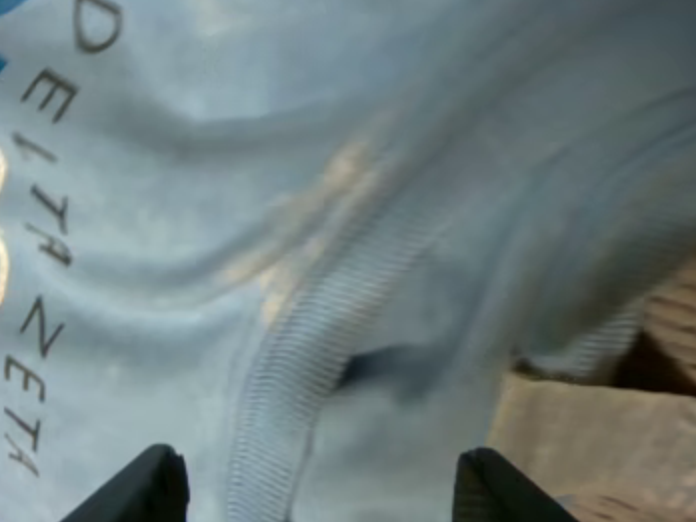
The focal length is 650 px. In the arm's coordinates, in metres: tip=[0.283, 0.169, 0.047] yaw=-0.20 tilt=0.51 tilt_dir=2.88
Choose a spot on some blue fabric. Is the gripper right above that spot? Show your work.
Blue fabric: at (291, 145)
Spot straight below the gripper: (441, 322)
Error right in the image: about -0.035 m
Error up in the image: about 0.035 m
Image right, in the arm's axes = (cos(yaw), sin(yaw)) = (cos(-0.20), sin(-0.20)) = (0.980, -0.199)
Image up, in the arm's axes = (-sin(yaw), cos(yaw)) = (0.199, 0.980)
Move = error right * image right + error up * image up = -0.035 * (0.980, -0.199) + 0.035 * (0.199, 0.980) = (-0.027, 0.041) m
Goal = tip + move = (0.283, 0.169) + (-0.027, 0.041) = (0.256, 0.210) m
Distance to move = sqrt((-0.027)^2 + 0.041^2) = 0.049 m
Lined up (within 0.02 m)? 0.049 >= 0.02, so no
